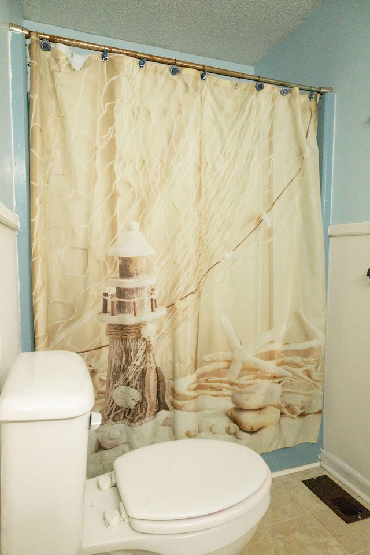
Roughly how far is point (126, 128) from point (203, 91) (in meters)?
0.36

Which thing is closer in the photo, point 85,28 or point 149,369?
point 149,369

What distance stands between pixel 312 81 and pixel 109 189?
45.2 inches

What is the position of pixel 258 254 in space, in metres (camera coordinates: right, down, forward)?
(0.33, -0.10, 1.50)

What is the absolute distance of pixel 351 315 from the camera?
151 centimetres

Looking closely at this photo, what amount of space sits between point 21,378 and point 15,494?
225mm

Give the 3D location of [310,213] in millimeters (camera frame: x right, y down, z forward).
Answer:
(573, -291, 1533)

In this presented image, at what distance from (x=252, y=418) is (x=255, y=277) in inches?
25.4

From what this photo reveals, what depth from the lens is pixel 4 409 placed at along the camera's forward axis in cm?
65

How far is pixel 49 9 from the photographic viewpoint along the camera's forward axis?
1.53 metres

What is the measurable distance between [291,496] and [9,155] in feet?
5.78

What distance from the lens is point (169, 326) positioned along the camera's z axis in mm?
1405

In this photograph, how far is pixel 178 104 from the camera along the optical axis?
1.34 meters

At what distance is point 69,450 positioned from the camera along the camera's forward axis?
700 mm

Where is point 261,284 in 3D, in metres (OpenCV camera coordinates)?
(0.34, 0.03, 1.52)

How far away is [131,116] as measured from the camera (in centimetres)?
129

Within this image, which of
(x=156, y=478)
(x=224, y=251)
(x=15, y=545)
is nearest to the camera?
(x=15, y=545)

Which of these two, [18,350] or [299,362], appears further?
[299,362]

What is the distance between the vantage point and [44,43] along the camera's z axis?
1170 millimetres

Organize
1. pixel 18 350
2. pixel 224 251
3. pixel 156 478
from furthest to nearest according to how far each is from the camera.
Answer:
pixel 224 251 → pixel 18 350 → pixel 156 478

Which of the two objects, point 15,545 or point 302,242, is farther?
point 302,242

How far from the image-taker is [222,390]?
1507 millimetres

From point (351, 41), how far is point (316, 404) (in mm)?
1621
